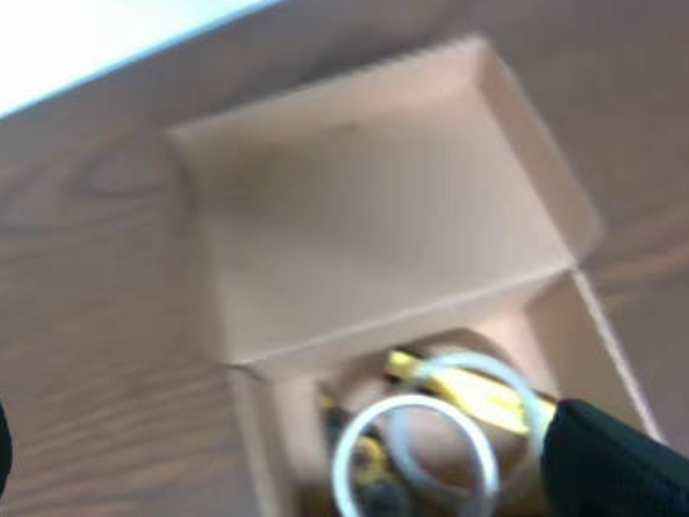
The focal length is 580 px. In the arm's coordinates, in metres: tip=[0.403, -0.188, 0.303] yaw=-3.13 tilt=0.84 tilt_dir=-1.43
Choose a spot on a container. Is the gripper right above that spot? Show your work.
Container: pixel (374, 197)
Where the gripper would land: (334, 449)
Gap right in the image ≈ 0.031 m
Gap up in the image ≈ 0.137 m
Image right, in the arm's axes = (cos(yaw), sin(yaw)) = (cos(-3.13), sin(-3.13)) = (-1.000, -0.012)
Image up, in the arm's axes = (-sin(yaw), cos(yaw)) = (0.012, -1.000)
Move = gap right * image right + gap up * image up = 0.031 * (-1.000, -0.012) + 0.137 * (0.012, -1.000) = (-0.029, -0.137) m
Goal = tip + move = (0.403, -0.188) + (-0.029, -0.137) = (0.374, -0.325) m
Distance to move = sqrt((-0.029)^2 + (-0.137)^2) = 0.140 m
Lined up (within 0.02 m)? 0.140 >= 0.02, so no
